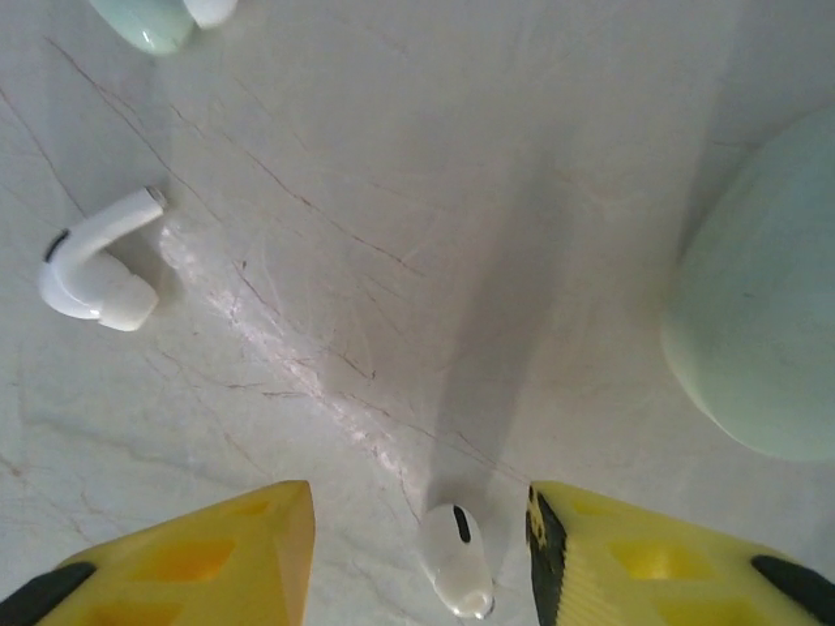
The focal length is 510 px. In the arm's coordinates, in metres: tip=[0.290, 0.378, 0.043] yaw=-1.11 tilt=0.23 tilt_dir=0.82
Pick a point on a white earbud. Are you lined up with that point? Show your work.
White earbud: pixel (457, 562)
Spot straight below the gripper: (428, 438)
Gap right in the picture ~ 0.007 m
Gap up in the picture ~ -0.027 m
Picture right, in the arm's axes = (cos(yaw), sin(yaw)) = (cos(-1.11), sin(-1.11)) = (0.445, -0.896)
Picture up, in the arm's axes = (-sin(yaw), cos(yaw)) = (0.896, 0.445)
Move = gap right * picture right + gap up * picture up = 0.007 * (0.445, -0.896) + (-0.027) * (0.896, 0.445) = (-0.021, -0.018) m
Target = tip + move = (0.290, 0.378) + (-0.021, -0.018) = (0.269, 0.360) m
Distance to move = sqrt((-0.021)**2 + (-0.018)**2) = 0.028 m
Lined up (within 0.02 m)? 0.028 >= 0.02, so no
